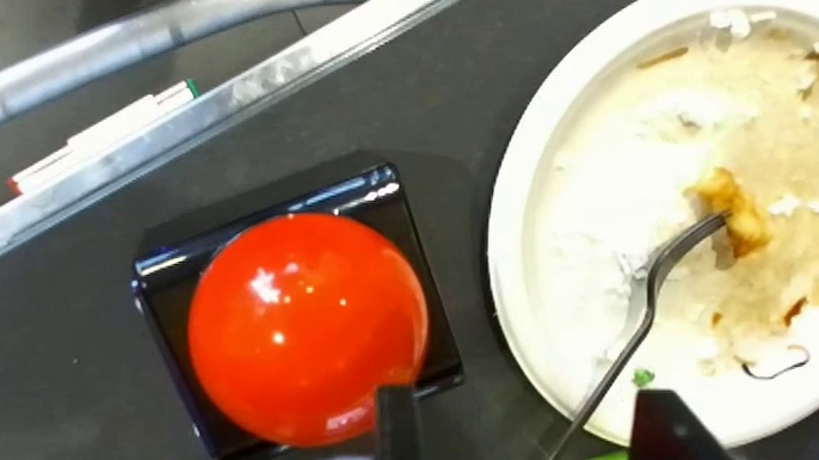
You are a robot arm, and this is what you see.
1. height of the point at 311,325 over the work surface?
10.8 centimetres
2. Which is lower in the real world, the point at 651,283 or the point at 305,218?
the point at 651,283
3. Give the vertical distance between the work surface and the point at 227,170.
0.0 centimetres
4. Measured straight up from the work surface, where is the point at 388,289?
9.8 centimetres
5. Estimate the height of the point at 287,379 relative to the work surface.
10.7 centimetres
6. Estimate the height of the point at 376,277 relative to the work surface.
9.8 centimetres
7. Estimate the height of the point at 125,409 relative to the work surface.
0.0 centimetres
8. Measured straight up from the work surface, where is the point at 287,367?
10.8 centimetres
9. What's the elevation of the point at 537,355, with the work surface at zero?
2.0 centimetres
